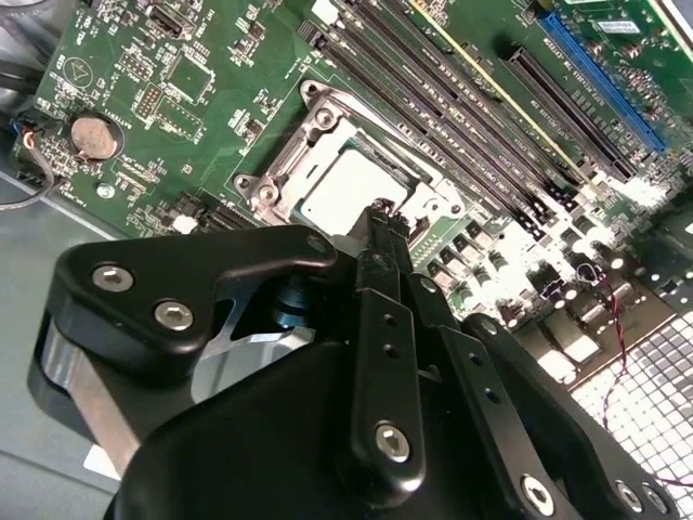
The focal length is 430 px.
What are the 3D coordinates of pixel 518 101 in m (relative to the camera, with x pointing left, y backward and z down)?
(-0.080, -0.197, -0.073)

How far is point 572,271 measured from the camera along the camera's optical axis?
0.244m

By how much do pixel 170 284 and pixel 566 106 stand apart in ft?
0.615

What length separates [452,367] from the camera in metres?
0.089

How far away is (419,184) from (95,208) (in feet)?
0.541

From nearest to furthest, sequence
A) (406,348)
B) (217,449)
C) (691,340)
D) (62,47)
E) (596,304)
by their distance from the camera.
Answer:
(217,449), (406,348), (62,47), (691,340), (596,304)

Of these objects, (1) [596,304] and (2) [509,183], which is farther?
(1) [596,304]

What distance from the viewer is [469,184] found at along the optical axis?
21.7cm

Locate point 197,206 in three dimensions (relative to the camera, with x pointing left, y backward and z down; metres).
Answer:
(0.070, -0.203, -0.024)

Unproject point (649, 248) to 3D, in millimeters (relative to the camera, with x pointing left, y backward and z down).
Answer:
(-169, -236, -5)

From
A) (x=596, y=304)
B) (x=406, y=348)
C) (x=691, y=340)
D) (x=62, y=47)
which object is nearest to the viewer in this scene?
(x=406, y=348)

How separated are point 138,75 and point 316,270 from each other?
0.144m

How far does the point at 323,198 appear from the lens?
211 millimetres

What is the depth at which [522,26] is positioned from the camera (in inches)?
7.20

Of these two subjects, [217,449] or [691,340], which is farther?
[691,340]

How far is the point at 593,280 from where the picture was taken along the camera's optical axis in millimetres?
230

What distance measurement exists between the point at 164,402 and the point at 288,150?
151mm

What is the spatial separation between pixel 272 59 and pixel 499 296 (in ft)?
0.583

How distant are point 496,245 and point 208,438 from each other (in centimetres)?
20.5

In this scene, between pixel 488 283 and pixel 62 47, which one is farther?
pixel 488 283

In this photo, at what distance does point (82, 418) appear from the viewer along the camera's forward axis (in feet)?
0.253

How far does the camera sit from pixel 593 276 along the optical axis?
0.229 meters

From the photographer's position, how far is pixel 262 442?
64 millimetres
